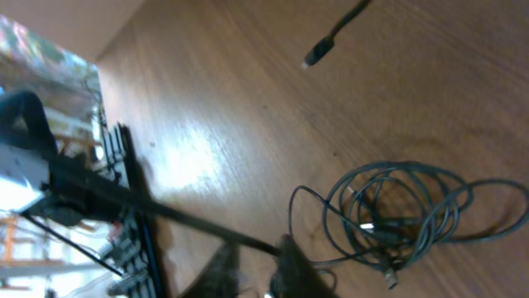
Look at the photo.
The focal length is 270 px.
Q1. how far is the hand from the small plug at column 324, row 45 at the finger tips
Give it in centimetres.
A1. 34.1

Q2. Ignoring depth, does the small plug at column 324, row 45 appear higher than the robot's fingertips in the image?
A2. yes

